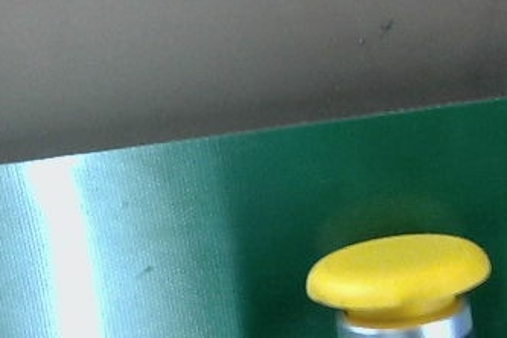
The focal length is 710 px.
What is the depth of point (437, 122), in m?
0.170
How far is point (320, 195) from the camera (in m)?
0.174
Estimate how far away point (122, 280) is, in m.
0.179
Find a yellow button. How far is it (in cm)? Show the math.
Position in the image: (405, 279)
Opposite edges: (307, 294), (488, 268)
Span in pixels = sqrt((488 - 307)^2 + (294 - 268)^2) = 183 px
Actual span ≈ 4.2 cm
Depth = focal length * actual span / span in pixels = 710 * 4.2 / 183 = 16.3 cm
